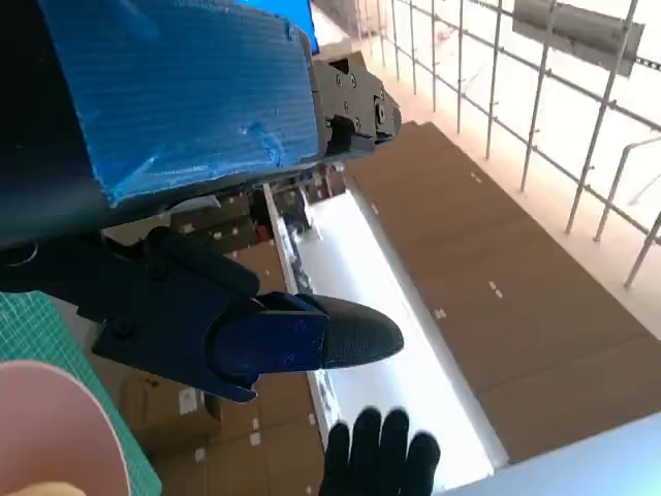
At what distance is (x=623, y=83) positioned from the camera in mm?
2351

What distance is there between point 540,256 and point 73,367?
6.982 ft

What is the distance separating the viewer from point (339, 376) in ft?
7.084

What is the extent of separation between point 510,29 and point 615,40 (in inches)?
35.44

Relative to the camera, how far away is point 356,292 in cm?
255.2

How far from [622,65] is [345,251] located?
1.985 metres

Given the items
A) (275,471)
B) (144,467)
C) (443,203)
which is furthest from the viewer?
(443,203)

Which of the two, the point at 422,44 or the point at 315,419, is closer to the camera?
the point at 315,419

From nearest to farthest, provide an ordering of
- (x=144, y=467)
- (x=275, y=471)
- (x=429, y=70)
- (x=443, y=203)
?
(x=144, y=467) < (x=275, y=471) < (x=443, y=203) < (x=429, y=70)

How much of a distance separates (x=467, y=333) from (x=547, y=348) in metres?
0.333

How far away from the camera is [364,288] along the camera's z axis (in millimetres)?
2568

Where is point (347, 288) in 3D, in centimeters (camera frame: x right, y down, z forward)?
(11.8, 24.4, 259.8)

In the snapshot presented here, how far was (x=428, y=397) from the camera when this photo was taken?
196.9cm

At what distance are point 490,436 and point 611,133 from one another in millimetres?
2016

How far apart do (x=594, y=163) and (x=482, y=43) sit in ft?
4.595

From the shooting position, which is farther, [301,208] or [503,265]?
[301,208]

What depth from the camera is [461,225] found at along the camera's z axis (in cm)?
235.3

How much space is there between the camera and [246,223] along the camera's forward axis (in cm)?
285.4

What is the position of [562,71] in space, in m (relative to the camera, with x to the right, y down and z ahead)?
(1.571, -1.204, 2.702)

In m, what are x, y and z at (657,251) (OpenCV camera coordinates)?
(1.826, 0.006, 2.231)

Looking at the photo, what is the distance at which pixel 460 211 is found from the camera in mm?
2442

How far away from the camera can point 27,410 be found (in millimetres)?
283

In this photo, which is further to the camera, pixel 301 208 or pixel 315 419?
pixel 301 208
